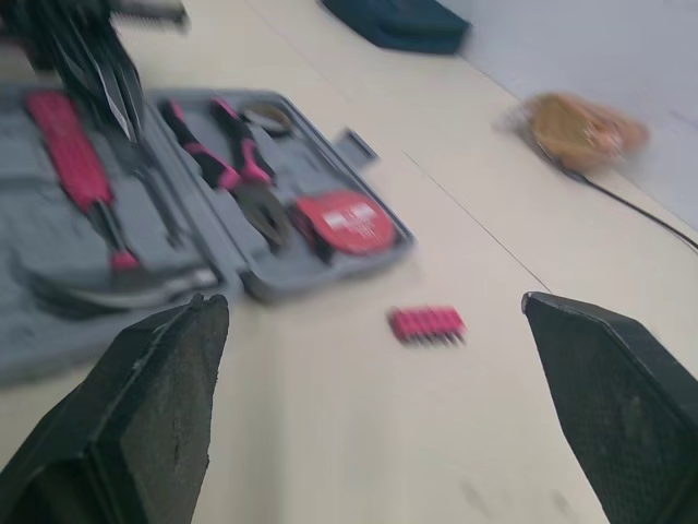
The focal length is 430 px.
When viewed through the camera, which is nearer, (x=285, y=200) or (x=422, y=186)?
(x=285, y=200)

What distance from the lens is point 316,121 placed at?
1.330 ft

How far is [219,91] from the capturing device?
0.339m

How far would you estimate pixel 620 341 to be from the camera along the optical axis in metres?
0.067

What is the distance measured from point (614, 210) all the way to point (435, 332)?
39.6 cm

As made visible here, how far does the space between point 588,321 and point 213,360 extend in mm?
73

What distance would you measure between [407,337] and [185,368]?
19.3cm

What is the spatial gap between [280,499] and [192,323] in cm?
12.5

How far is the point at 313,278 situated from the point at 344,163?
126 mm

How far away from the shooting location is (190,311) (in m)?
0.080

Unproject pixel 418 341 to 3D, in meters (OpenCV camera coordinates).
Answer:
(0.041, 0.048, 0.256)

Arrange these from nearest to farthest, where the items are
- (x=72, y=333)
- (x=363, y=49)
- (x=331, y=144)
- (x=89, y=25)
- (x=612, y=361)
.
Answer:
(x=612, y=361)
(x=72, y=333)
(x=89, y=25)
(x=331, y=144)
(x=363, y=49)

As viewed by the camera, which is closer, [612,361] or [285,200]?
[612,361]

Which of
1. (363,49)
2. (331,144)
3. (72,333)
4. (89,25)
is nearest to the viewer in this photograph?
(72,333)

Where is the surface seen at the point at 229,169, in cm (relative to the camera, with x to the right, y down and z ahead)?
(-7.6, -5.7, 27.1)

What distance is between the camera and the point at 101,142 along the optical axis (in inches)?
10.30

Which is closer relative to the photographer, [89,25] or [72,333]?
[72,333]

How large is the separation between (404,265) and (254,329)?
0.123 m

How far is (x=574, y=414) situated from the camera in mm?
81

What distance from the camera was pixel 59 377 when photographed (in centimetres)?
16.9

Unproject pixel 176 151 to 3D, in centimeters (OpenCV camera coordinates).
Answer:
(-11.1, -7.0, 27.2)

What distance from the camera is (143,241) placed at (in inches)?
8.52

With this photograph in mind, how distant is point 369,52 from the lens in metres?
0.612
